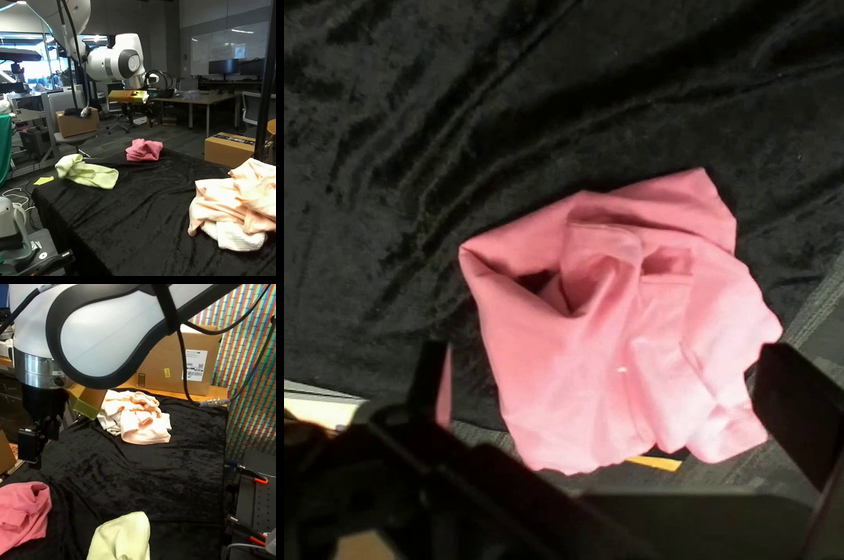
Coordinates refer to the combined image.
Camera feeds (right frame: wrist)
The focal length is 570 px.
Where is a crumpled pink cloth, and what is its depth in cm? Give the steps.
Pixel: (622, 334)
Endpoints: (491, 370), (762, 296)
Span in pixels = sqrt((762 - 491)**2 + (370 - 296)**2) = 281 px
Actual span ~ 16.8 cm
Distance from the camera = focal length * actual span / span in pixels = 570 * 16.8 / 281 = 34.1 cm
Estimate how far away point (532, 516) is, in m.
0.082
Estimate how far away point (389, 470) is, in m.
0.107
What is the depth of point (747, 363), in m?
0.368
